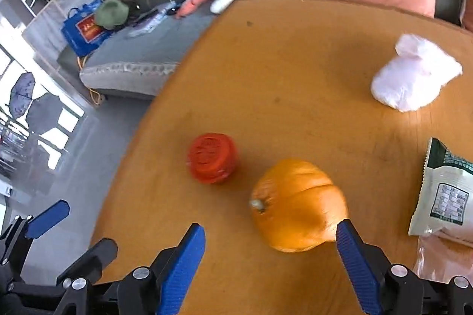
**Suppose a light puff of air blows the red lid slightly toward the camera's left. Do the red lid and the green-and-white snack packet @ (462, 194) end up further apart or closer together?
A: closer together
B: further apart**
B: further apart

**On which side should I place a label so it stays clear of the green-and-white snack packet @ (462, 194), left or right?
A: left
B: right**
A: left

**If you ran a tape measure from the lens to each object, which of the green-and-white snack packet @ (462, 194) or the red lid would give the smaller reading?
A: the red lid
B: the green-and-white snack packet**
B: the green-and-white snack packet

